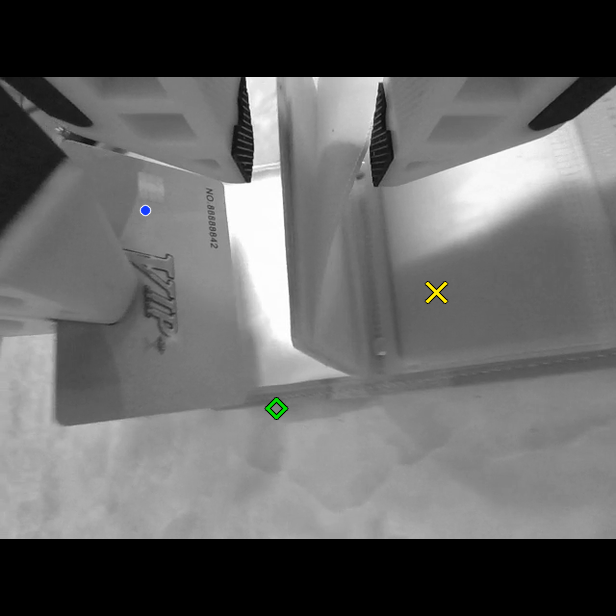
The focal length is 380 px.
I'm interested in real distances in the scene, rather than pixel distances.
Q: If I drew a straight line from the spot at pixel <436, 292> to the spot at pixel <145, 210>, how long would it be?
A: 10.0 centimeters
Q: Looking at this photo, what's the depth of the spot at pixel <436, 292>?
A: 12.4 centimeters
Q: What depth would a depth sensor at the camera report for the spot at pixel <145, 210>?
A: 12.5 centimeters
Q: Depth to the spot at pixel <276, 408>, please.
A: 15.7 centimeters
